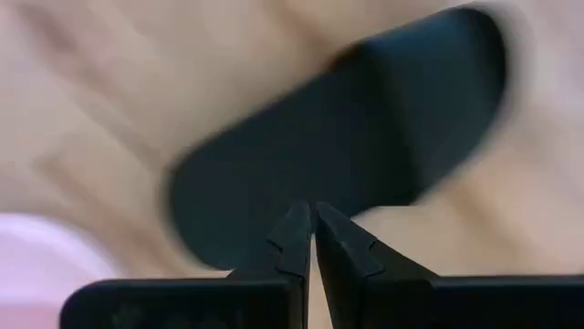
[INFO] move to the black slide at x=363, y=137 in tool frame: right 3 cm; up 1 cm; forward 7 cm
